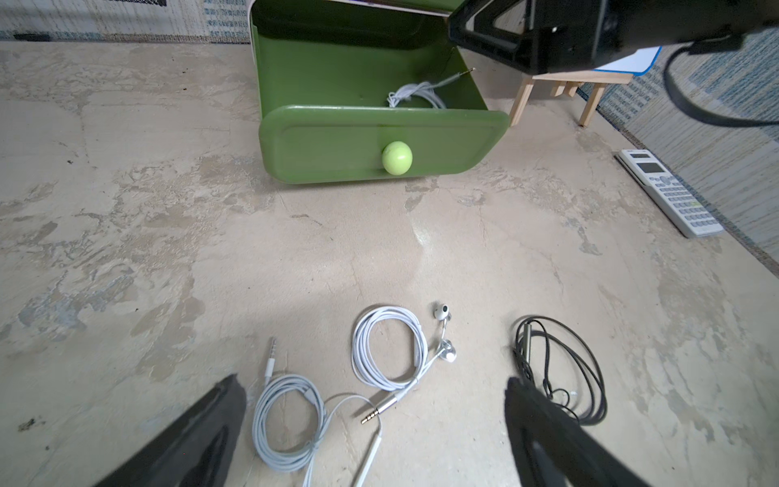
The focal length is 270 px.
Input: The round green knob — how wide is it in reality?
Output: Approximately 23 millimetres
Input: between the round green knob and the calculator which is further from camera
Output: The calculator
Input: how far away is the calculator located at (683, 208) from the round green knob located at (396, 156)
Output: Approximately 520 millimetres
